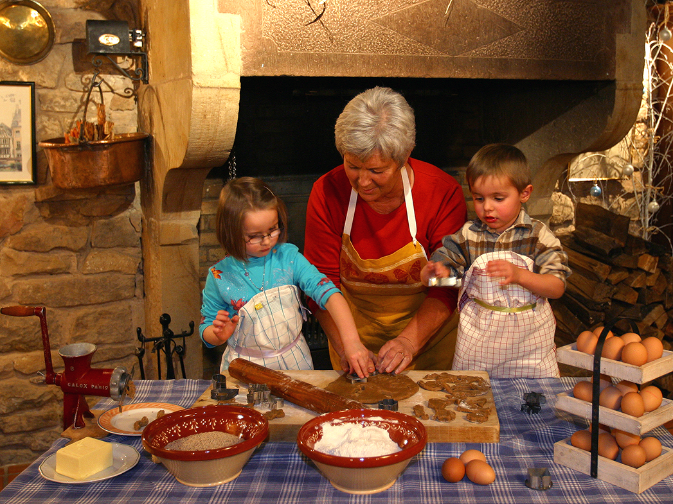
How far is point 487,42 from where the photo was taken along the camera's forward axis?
253 centimetres

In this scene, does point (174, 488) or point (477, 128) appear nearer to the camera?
point (174, 488)

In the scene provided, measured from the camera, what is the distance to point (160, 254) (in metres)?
2.73

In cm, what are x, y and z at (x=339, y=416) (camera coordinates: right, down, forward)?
(1, 36, 142)

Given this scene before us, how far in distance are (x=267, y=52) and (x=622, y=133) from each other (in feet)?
5.81

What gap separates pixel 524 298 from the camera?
1.94 metres

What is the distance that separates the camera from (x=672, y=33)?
161 inches

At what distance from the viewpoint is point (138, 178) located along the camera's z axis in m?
2.72

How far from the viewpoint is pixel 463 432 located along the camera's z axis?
1.44 m

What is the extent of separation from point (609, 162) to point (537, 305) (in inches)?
91.3

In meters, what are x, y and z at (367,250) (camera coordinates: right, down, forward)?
(0.11, 0.00, 2.24)

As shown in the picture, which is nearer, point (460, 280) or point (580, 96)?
point (460, 280)

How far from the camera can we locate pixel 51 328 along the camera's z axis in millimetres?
2893

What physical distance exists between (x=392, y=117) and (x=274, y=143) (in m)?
1.44

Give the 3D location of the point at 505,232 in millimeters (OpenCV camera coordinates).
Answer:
(527, -60, 1981)

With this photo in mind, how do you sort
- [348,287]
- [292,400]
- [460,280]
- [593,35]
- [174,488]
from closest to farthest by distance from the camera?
1. [174,488]
2. [292,400]
3. [460,280]
4. [348,287]
5. [593,35]

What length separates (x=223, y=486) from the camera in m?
1.29

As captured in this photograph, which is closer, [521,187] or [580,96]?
[521,187]

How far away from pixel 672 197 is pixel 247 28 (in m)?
3.33

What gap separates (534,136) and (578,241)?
72 centimetres

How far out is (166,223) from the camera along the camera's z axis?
105 inches

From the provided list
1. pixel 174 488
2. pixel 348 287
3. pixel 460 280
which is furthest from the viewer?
pixel 348 287

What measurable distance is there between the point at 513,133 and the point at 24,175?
2.41 meters
